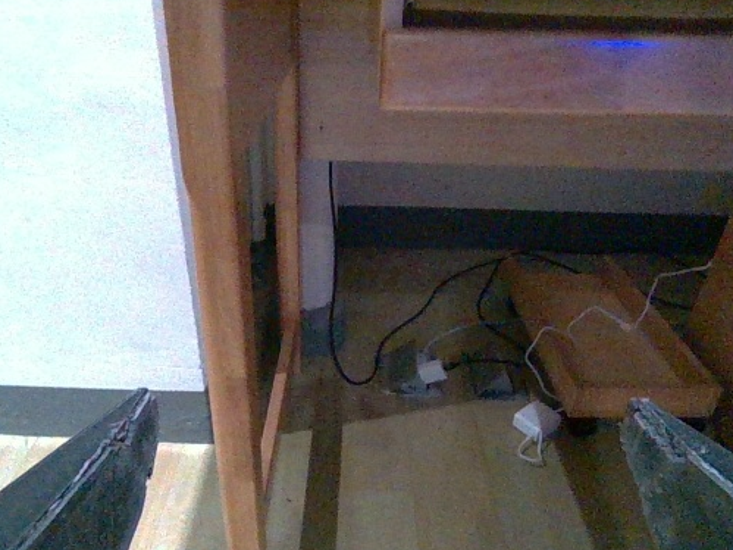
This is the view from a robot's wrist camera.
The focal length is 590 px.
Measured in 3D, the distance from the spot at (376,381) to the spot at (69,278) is 60 centimetres.
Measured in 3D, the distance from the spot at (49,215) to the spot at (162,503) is 47 centimetres.
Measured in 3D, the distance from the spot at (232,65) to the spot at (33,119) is 39 centimetres.
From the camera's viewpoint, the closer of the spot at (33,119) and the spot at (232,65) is the spot at (232,65).
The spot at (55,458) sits 8 centimetres from the camera.
